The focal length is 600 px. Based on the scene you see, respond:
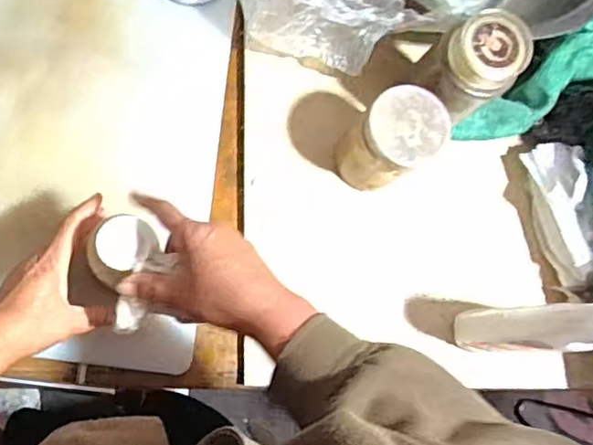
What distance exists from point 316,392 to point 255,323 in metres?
0.063

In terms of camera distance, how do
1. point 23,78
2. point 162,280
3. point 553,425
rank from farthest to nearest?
point 553,425 → point 23,78 → point 162,280

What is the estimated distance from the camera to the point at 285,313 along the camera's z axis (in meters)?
0.428

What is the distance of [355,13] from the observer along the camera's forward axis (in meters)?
0.643

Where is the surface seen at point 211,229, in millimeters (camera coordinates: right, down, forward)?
(-67, 6, 463)

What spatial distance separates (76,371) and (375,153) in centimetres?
36.9

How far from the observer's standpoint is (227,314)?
1.442 ft

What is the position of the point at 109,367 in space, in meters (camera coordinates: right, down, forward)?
(-0.191, 0.149, 0.587)

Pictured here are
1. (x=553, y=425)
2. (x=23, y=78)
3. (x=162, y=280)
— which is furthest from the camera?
(x=553, y=425)

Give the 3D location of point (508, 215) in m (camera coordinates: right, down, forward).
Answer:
(0.244, -0.006, 0.777)

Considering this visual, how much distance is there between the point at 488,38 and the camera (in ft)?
1.997

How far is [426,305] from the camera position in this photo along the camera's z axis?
702 millimetres

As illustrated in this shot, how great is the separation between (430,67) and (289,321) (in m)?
0.344

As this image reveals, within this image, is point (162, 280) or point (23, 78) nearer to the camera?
point (162, 280)

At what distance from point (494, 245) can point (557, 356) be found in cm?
14.7

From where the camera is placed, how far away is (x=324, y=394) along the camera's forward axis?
405 mm

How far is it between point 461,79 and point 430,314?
0.820ft

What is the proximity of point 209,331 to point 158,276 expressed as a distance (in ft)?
0.589

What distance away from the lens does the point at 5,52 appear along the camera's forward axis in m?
0.617

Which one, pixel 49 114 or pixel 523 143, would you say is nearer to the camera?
pixel 49 114

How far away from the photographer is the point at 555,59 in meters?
0.729

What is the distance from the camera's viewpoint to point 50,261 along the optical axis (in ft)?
1.607

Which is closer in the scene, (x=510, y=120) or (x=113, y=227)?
(x=113, y=227)
